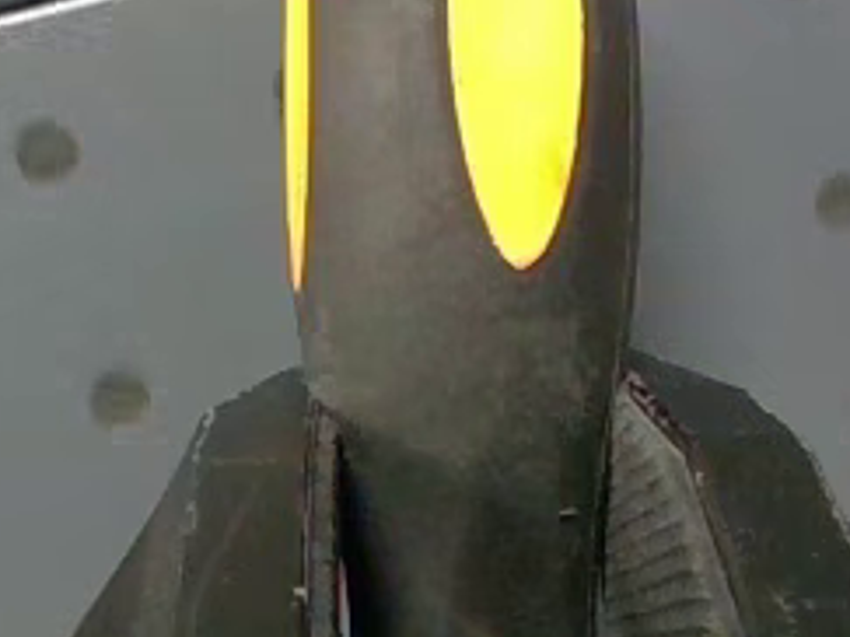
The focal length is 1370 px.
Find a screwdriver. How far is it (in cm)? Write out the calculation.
Location: (456, 12)
Edges: (306, 378), (617, 378)
Apparent size = 617 − 306 = 311 px
True size ≈ 2.0 cm
Depth = focal length × true size / apparent size = 1370 × 2.0 / 311 = 8.8 cm
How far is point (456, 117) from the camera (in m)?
0.08
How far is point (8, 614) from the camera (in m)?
0.14
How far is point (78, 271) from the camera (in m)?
0.14
